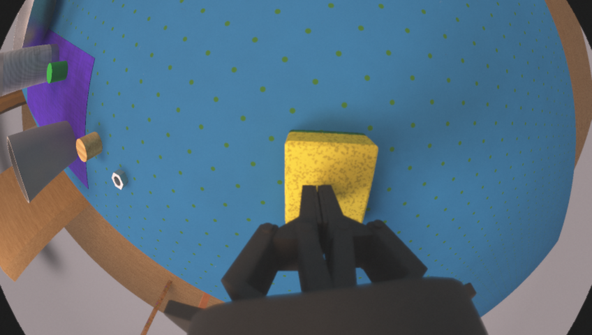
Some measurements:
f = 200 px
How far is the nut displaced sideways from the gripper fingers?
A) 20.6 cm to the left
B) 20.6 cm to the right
A
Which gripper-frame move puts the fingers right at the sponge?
0.8 cm to the right, 1.7 cm up and 1.2 cm forward
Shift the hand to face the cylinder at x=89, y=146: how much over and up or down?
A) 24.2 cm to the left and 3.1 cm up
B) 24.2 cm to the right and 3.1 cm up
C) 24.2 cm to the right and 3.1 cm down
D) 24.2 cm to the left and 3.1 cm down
A
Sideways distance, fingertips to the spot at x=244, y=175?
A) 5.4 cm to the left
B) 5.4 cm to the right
A
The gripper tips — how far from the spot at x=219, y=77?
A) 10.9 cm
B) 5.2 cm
A
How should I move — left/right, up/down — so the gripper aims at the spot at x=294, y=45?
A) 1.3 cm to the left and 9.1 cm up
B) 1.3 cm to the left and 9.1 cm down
A
